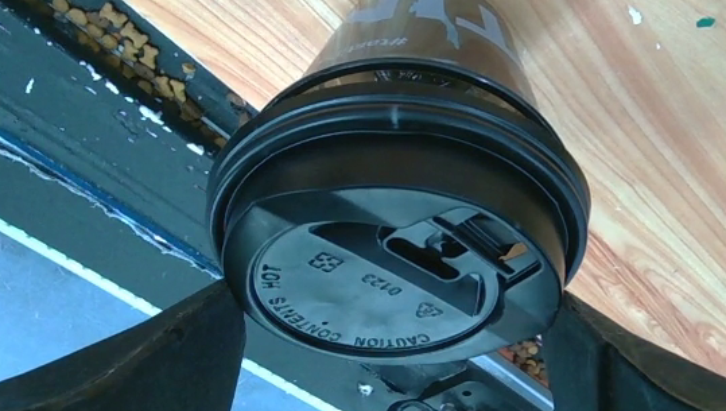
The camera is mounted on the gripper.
- Estimate the depth separation of point (680, 112) relative to point (330, 109). (Unit: cm)
= 11.0
- What is the distance between the camera and point (558, 276) in cm?
= 11.5
- Tell me the distance between the camera and point (639, 400). (Unit: cm)
= 7.7
- What depth would a depth sensor at the camera report for point (200, 334) in cm?
= 11.9
- So how far away from us is point (438, 49) in this picture in cm?
= 13.4
